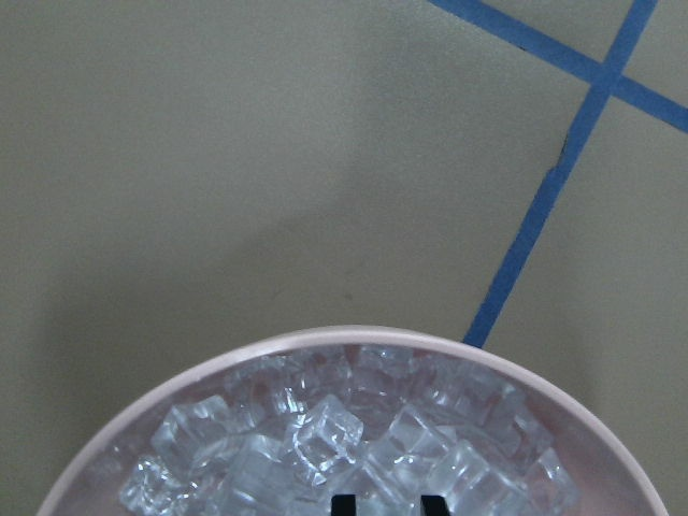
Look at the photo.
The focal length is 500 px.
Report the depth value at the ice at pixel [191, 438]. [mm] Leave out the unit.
182
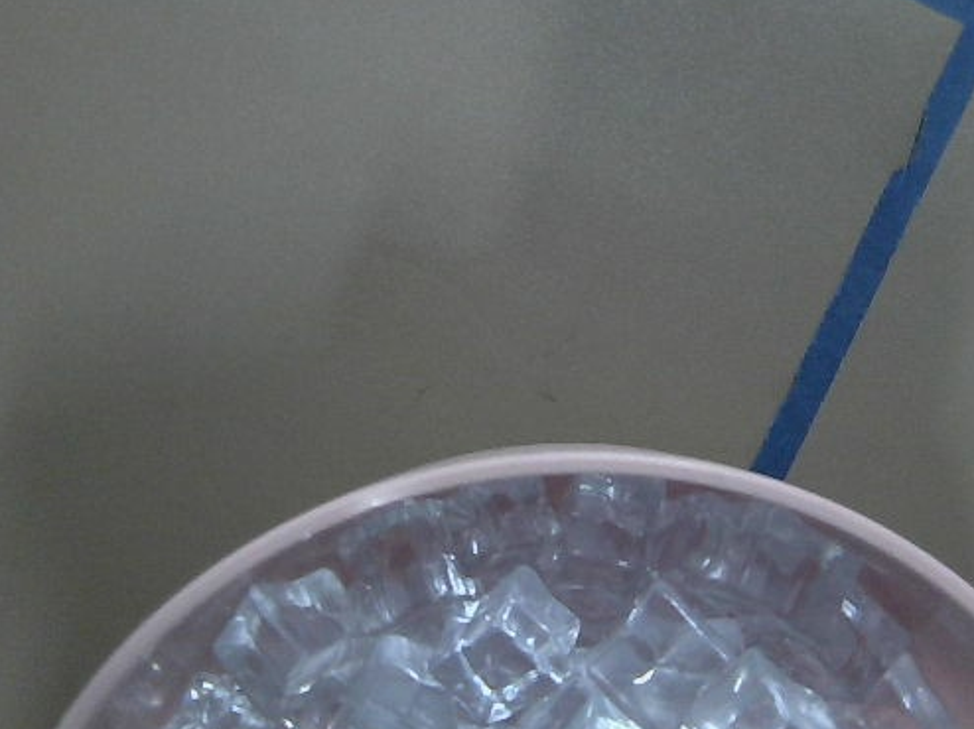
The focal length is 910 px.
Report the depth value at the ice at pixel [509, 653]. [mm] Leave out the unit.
195
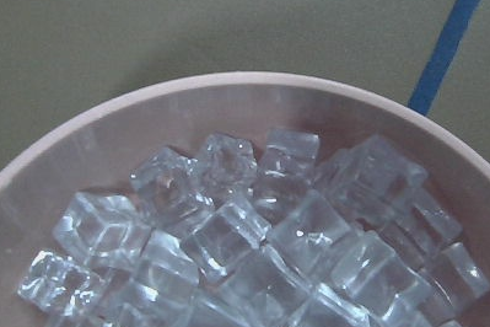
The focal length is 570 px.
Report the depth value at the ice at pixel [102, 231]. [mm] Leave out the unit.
205
